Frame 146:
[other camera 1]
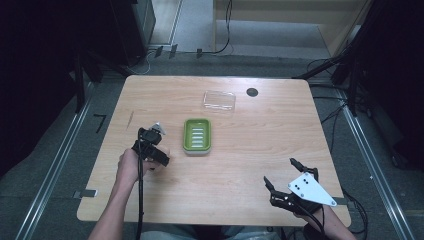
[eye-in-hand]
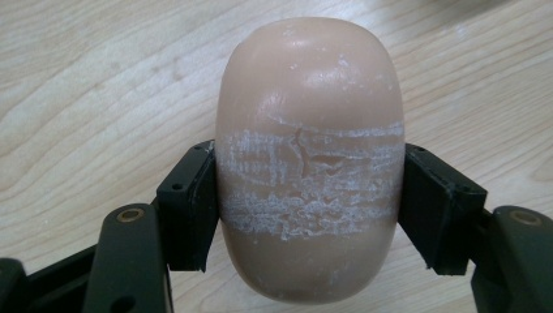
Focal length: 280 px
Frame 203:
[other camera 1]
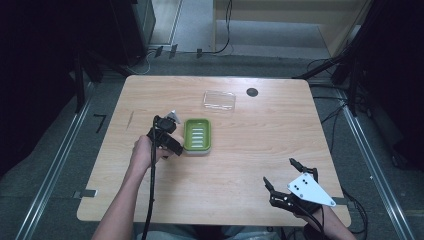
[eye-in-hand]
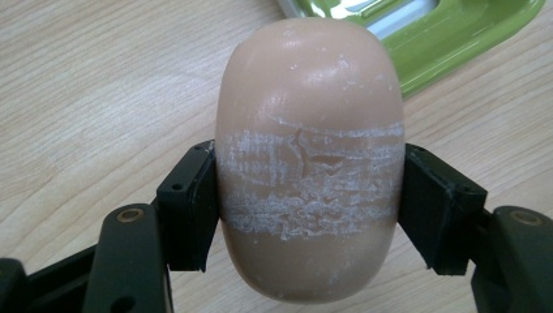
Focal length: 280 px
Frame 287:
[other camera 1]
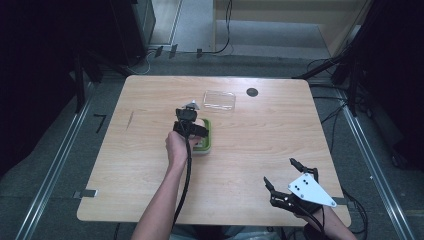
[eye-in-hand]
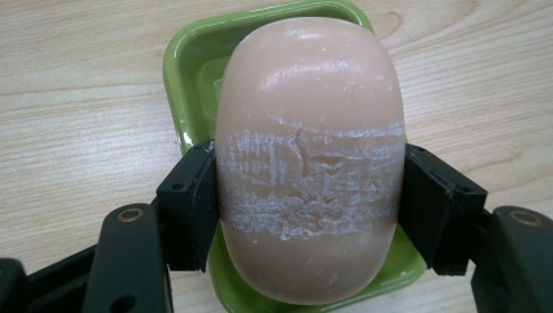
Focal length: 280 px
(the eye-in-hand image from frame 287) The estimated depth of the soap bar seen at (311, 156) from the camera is 64 millimetres.
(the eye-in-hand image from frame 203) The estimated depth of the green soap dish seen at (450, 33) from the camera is 122 millimetres.
